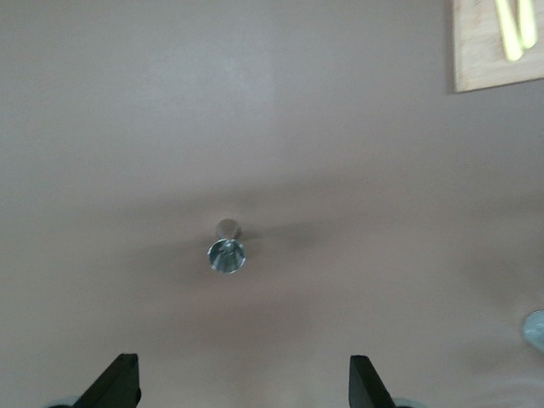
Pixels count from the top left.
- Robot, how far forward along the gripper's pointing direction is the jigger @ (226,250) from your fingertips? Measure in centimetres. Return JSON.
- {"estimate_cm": 30.8}
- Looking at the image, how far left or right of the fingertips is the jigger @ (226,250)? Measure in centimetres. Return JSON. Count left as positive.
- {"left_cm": 4.6}
